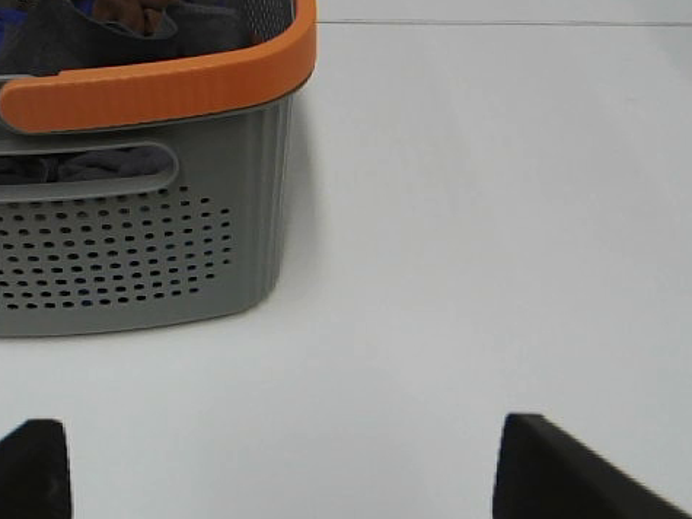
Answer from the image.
Please find the distance between the grey basket at [93, 258] and the gripper's fingertips. Reply in plain English.
=> About 285 millimetres from the grey basket at [93, 258].
